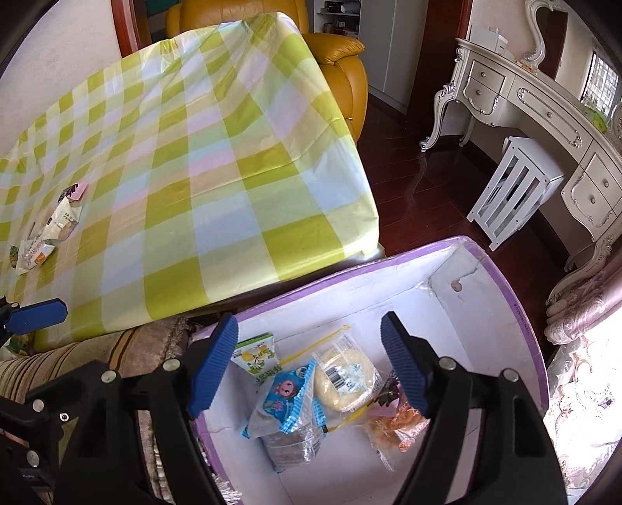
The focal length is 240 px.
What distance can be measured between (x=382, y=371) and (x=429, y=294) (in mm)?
133

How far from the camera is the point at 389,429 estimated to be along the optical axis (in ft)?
0.62

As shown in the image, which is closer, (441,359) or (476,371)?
(441,359)

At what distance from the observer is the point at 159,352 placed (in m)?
0.16

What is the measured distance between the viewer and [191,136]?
0.28 m

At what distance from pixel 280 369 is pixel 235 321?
0.535 ft

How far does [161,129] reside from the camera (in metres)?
0.31

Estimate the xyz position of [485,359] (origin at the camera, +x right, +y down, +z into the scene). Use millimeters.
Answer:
(231, 136, 231)

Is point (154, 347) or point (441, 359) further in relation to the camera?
point (154, 347)

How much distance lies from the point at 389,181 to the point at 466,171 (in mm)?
630

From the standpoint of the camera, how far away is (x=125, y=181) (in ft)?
0.81

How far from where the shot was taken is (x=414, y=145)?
1.33 metres

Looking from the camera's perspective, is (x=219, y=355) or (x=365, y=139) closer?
(x=219, y=355)

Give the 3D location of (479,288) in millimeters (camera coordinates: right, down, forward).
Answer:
(203, 38, 232)

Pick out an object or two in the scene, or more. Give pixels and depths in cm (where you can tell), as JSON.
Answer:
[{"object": "grey bag", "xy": [292, 439], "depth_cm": 18.8}, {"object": "blue cartoon packet", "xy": [290, 392], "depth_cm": 19.0}, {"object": "cream dressing table", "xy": [544, 113]}, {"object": "green-and-yellow packet", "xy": [259, 356], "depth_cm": 24.1}, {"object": "white slatted stool", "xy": [513, 190]}, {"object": "orange-tinted bag", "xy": [397, 427], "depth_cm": 18.6}]

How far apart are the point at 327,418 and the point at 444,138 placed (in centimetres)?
174.3

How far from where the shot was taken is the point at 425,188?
1.11m

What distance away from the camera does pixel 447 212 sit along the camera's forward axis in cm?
103.0
